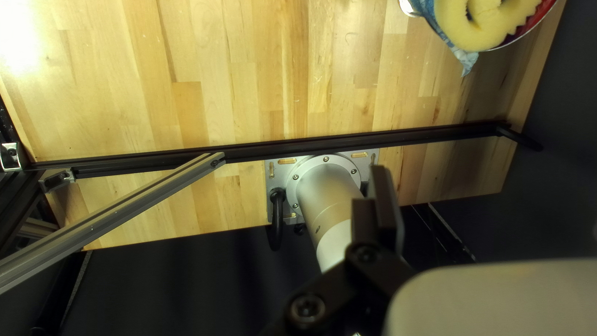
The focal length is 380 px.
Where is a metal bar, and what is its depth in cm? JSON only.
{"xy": [93, 167], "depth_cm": 49.2}
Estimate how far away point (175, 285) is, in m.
0.792
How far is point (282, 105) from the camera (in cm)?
53.5
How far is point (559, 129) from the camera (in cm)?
62.7
